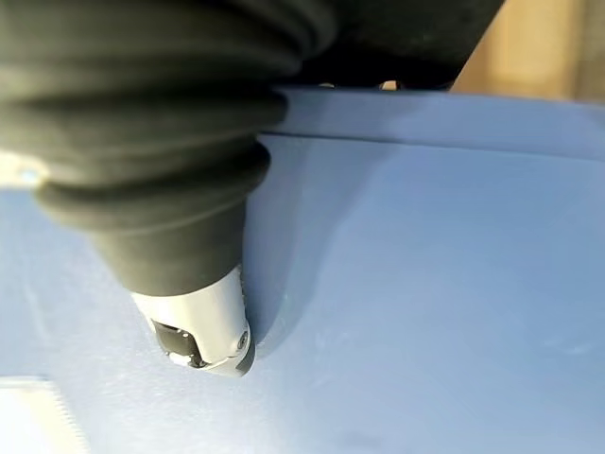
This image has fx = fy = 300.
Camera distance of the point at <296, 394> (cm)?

10.5 centimeters

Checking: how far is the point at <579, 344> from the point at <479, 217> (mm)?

49 millimeters

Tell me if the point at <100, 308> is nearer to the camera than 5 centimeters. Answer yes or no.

no

